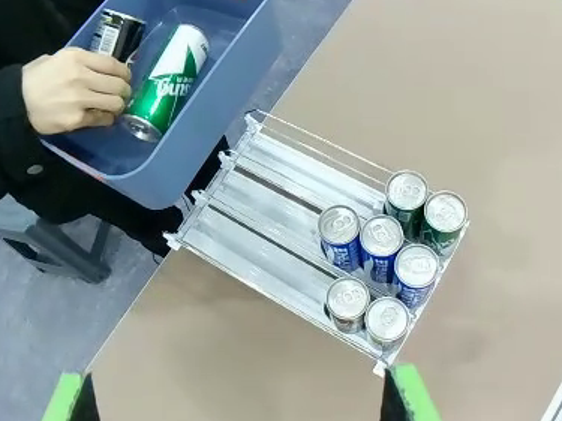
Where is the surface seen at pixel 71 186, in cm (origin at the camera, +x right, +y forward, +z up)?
(-31.2, 76.1, 3.6)

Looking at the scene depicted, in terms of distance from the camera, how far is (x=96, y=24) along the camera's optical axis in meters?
0.595

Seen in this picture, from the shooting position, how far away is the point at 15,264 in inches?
74.25

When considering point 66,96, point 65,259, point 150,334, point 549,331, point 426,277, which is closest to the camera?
point 66,96

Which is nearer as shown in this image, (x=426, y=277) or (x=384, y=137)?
(x=426, y=277)

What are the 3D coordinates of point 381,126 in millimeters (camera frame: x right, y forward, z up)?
(159, 834, 132)

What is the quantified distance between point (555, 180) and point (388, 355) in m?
0.370

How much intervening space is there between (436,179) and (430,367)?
10.93 inches

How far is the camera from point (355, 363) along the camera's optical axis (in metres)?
0.716

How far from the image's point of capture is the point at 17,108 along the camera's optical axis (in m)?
0.519

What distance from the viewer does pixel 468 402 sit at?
26.34 inches

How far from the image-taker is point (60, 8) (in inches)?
24.43

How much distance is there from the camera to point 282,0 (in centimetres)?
216.0

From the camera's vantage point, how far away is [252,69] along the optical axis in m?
0.596

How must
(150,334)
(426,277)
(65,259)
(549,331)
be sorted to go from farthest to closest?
(65,259) → (150,334) → (549,331) → (426,277)

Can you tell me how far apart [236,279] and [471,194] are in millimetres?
372

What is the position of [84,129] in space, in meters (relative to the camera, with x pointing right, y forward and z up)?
(-0.233, 0.608, 0.097)

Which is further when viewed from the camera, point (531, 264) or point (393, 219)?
point (531, 264)

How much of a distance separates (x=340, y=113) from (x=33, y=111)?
49.0 centimetres

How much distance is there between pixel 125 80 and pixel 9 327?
5.210ft

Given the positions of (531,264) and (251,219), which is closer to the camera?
(531,264)

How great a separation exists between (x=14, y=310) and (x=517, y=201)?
69.00 inches

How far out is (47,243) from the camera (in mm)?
1523
